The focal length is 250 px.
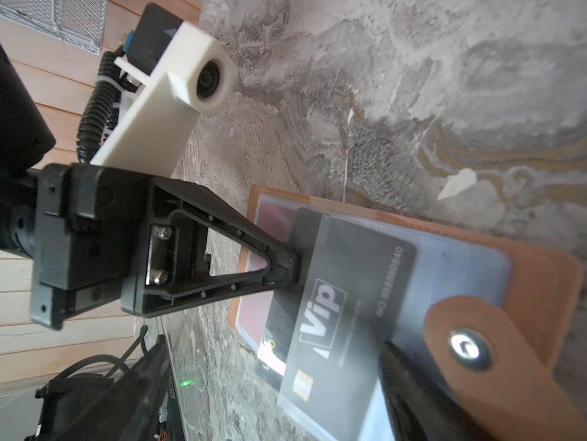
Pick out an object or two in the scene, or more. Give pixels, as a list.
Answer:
- red card [274, 219]

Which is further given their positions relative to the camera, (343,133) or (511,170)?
(343,133)

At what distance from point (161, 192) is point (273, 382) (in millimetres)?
116

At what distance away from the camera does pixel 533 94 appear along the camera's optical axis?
0.256 ft

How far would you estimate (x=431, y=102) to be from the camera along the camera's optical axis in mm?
100

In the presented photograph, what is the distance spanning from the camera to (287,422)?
149 mm

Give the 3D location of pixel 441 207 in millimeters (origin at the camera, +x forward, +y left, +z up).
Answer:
(95, -54, 5)

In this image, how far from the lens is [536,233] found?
7.5cm

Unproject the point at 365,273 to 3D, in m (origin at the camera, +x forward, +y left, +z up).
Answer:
(0.107, -0.030, -0.021)

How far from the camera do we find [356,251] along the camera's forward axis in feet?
0.364

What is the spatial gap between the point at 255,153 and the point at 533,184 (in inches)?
6.86

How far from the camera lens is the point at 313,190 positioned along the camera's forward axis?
0.149 metres

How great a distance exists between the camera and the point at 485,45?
3.46 inches

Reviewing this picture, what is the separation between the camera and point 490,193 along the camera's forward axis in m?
0.084

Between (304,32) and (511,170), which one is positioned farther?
(304,32)

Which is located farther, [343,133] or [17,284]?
[17,284]

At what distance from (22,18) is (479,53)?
0.511 meters

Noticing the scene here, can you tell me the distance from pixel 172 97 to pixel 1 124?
8.5cm
